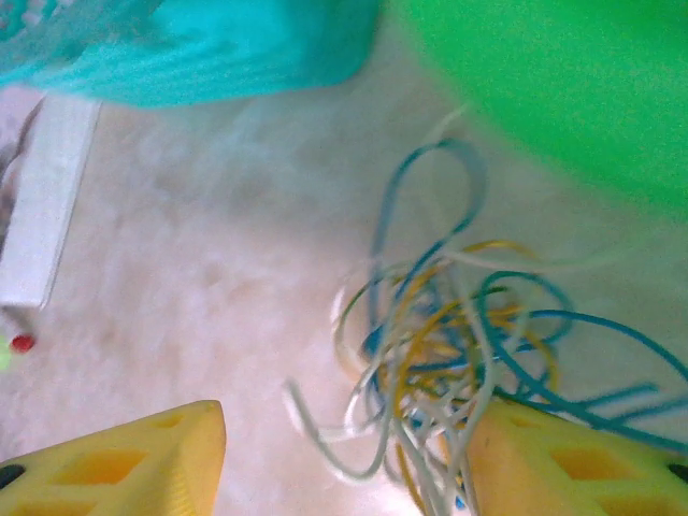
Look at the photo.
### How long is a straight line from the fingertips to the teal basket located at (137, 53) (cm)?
15.3 centimeters.

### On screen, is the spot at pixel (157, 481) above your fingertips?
No.

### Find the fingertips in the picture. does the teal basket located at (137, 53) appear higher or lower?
Higher.

